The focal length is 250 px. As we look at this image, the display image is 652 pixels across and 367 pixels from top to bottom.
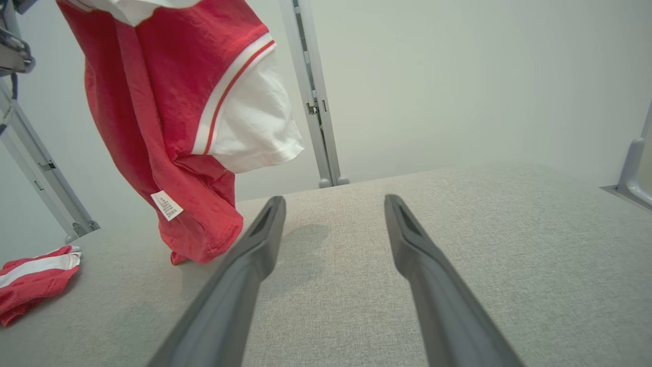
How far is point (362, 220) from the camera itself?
37.8 cm

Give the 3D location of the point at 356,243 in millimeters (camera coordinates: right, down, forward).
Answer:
(41, 80, 332)

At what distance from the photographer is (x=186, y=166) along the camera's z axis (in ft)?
0.798

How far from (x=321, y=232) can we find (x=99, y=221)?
112.1 cm

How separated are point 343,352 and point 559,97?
92.5cm

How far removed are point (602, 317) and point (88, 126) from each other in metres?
1.256

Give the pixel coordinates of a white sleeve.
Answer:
(249, 123)

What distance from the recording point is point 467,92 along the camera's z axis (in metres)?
0.729

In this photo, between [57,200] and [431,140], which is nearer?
[431,140]

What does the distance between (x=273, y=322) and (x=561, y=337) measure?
0.251 m

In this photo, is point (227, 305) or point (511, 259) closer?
point (227, 305)

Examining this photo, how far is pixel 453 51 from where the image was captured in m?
0.688

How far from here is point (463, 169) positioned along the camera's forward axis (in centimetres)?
48.5

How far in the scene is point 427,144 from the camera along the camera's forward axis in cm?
80.3

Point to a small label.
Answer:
[167,205]

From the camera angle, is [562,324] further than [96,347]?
No

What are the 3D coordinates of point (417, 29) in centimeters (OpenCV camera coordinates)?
(25.2, -42.0, 67.4)

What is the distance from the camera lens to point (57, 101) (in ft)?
2.601

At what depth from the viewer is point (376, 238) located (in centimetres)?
33.5
